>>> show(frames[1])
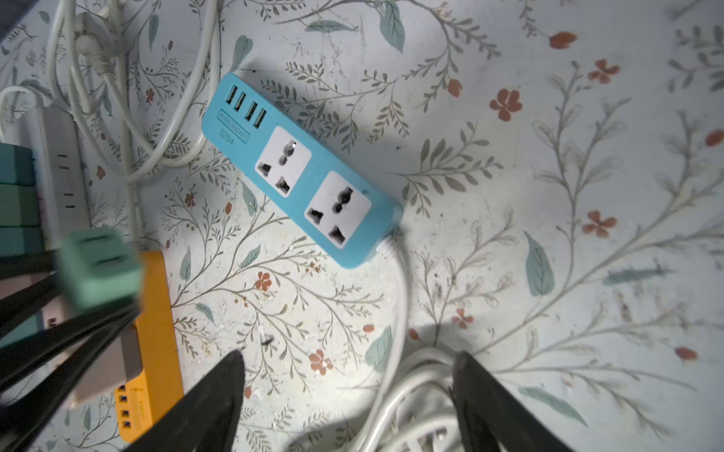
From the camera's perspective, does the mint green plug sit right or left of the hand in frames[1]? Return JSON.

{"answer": "left"}

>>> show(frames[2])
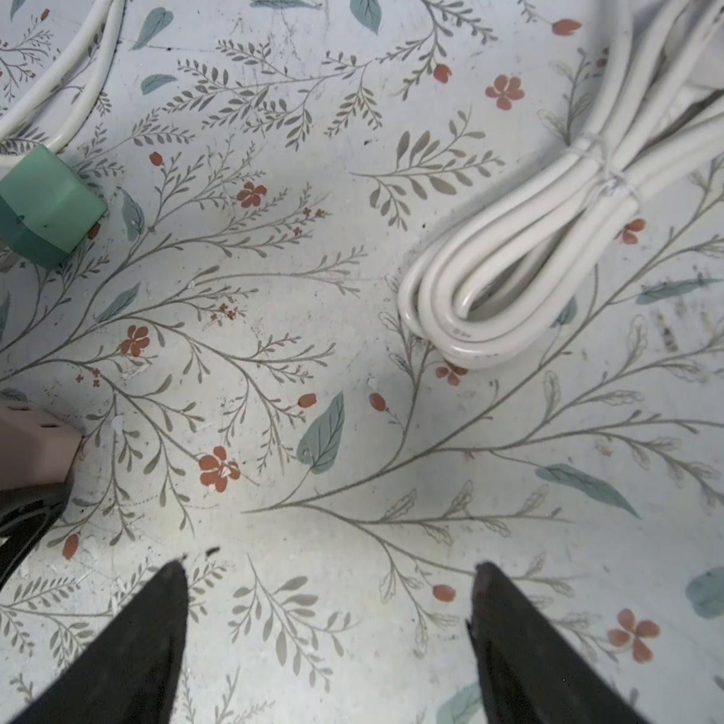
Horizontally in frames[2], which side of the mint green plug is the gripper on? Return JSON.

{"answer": "right"}

